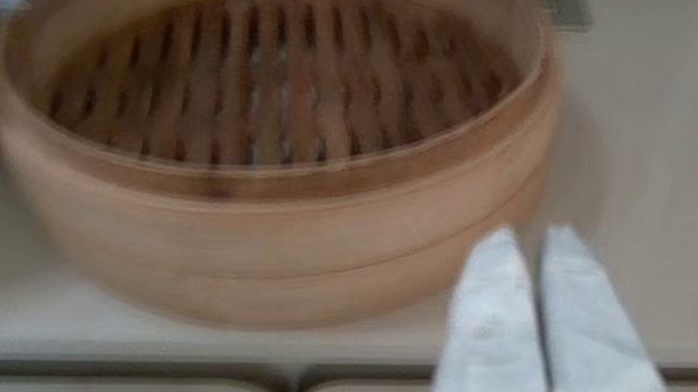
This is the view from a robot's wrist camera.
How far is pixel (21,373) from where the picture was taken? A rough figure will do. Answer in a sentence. In camera coordinates, pixel (21,373) has a depth of 0.35 m.
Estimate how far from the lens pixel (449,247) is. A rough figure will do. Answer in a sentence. Looking through the camera, pixel (449,247) is about 0.31 m away.
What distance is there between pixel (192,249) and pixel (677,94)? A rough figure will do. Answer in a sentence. The distance from pixel (192,249) to pixel (677,94) is 0.33 m.
